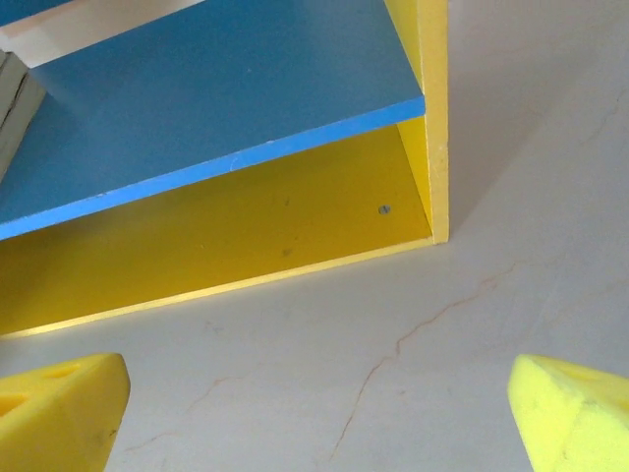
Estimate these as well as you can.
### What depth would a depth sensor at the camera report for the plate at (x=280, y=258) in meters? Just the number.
Not in frame

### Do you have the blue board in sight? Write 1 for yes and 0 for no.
1

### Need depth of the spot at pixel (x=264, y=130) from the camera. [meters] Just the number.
0.205

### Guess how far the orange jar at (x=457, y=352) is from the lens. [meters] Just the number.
No orange jar in view

